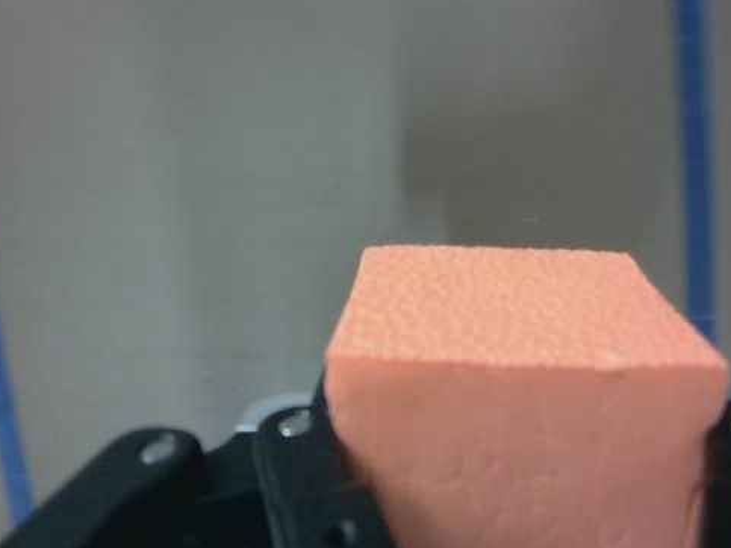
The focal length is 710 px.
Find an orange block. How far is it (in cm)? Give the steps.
Position in the image: (522, 400)
Edges: (327, 399), (724, 399)
Apparent size = 724 - 327 = 397 px
Actual size: about 5.8 cm
Depth = focal length * actual size / apparent size = 710 * 5.8 / 397 = 10.4 cm
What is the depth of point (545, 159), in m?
0.23
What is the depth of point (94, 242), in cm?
23.6
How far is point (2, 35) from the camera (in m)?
0.22
